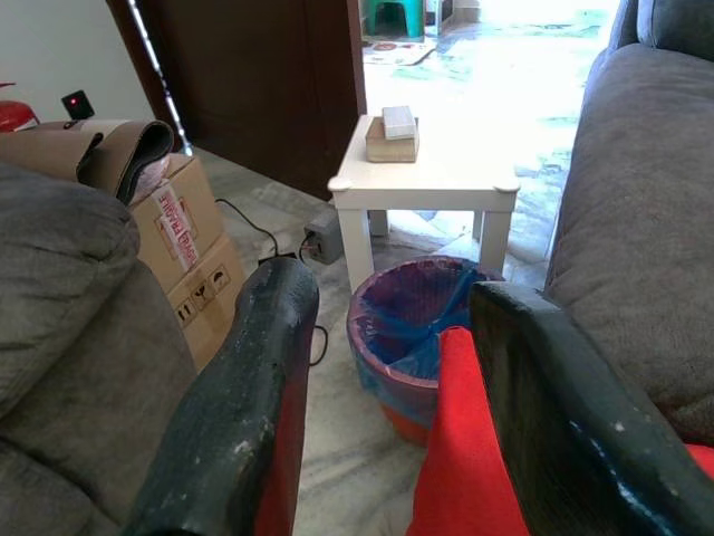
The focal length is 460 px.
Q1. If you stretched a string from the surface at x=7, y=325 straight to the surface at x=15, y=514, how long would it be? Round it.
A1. That's roughly 21 centimetres.

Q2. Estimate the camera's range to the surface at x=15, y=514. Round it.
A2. Around 46 centimetres.

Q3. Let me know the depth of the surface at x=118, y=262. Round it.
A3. The surface at x=118, y=262 sits about 50 centimetres away.

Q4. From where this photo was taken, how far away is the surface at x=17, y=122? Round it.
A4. 119 centimetres from the camera.

